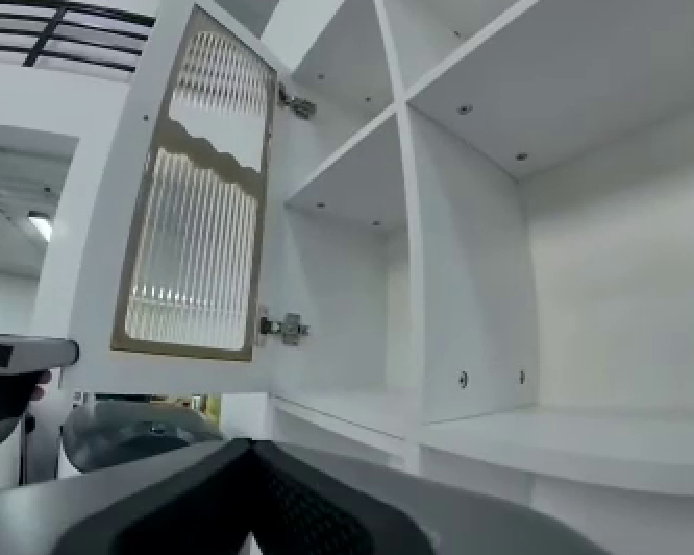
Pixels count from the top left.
> Which is the far one, the surface at [246, 295] or the surface at [90, 190]? Answer in a sentence.
I think the surface at [90, 190].
> I'd like to know the distance between the surface at [524, 339] and the surface at [422, 251]. Tell me briefly.
Looks like 0.197 m.
> distance camera the surface at [311, 140]
Answer in a sentence.
The camera is 0.590 m from the surface at [311, 140].
> Is the surface at [524, 339] less than 0.18 m out from the lens?
no
> what depth is the surface at [480, 136] at
Tell me briefly.
0.360 m.
